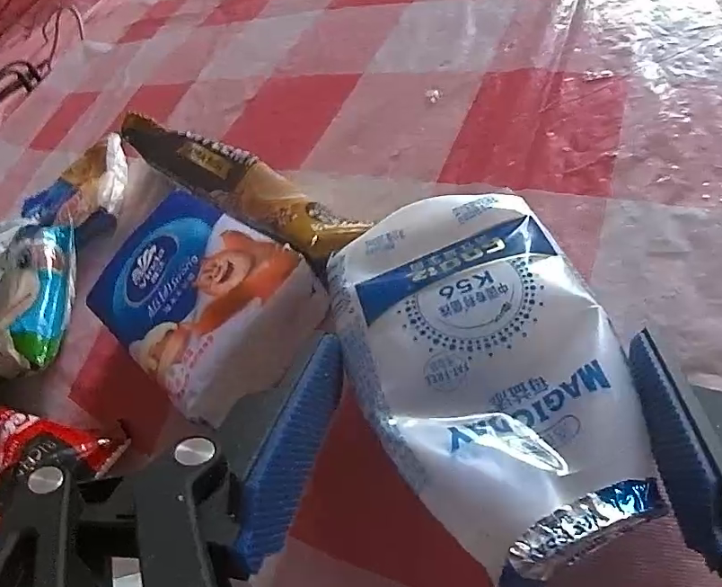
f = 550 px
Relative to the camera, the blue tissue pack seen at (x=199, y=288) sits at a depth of 15.1 cm.
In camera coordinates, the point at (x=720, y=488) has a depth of 6.3 cm.
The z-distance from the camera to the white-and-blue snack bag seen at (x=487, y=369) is 10.5 cm.
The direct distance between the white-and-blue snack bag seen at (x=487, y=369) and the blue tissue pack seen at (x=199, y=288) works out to 8.4 cm.
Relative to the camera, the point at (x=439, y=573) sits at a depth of 11.4 cm.
